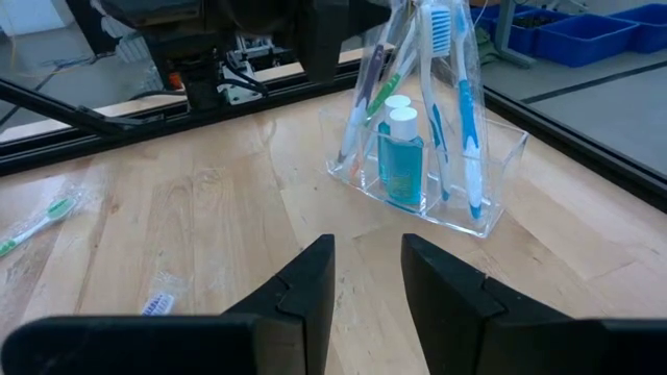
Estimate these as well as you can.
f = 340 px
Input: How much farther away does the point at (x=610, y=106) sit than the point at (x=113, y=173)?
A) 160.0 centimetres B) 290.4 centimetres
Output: A
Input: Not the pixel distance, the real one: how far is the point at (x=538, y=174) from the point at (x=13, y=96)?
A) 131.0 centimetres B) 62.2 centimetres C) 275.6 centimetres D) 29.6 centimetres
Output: B
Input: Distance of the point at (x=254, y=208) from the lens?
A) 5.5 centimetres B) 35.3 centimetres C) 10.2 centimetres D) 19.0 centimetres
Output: B
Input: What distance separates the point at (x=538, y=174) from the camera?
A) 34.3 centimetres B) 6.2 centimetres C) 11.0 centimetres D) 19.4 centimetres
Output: A
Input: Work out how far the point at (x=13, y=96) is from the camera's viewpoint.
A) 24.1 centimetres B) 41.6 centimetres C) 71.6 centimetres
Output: B
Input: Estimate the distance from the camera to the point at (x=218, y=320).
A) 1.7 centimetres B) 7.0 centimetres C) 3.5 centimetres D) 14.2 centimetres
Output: C
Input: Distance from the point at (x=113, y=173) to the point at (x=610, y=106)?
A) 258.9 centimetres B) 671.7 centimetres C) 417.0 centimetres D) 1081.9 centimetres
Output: A
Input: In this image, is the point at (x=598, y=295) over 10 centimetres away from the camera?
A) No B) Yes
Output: B
